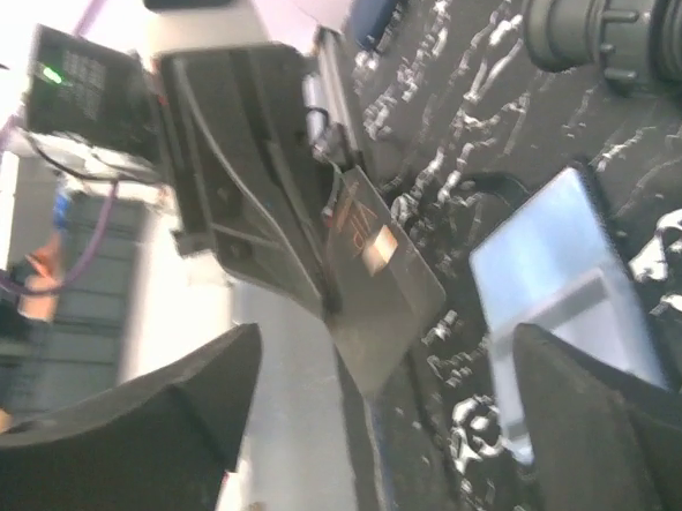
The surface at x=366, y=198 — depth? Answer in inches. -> Approximately 7.4in
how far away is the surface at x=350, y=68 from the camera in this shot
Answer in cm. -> Approximately 64.7cm
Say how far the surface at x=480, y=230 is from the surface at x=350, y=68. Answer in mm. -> Approximately 385mm
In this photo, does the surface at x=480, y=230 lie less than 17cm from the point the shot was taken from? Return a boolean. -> False
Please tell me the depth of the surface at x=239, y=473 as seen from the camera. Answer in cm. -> Approximately 82.5cm
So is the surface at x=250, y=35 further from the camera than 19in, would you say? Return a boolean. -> False
